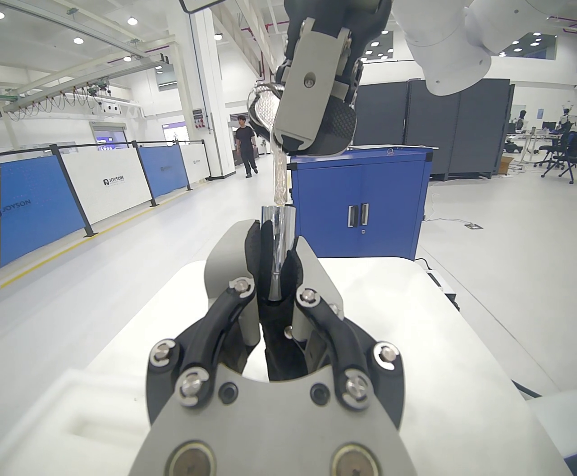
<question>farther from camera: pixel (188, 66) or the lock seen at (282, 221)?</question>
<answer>Pixel (188, 66)</answer>
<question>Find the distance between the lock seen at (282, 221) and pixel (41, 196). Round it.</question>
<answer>About 3.5 m</answer>
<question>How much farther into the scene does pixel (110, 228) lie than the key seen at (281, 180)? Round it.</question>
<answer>About 3.0 m</answer>
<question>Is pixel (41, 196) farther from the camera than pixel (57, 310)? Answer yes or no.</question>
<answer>Yes</answer>
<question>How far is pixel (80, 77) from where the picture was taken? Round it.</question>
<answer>About 4.4 m</answer>
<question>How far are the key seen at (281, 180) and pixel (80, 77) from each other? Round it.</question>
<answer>About 7.1 m</answer>
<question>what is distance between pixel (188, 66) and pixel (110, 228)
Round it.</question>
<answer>About 3.9 m</answer>
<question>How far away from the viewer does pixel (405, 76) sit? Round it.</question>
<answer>About 4.0 m</answer>
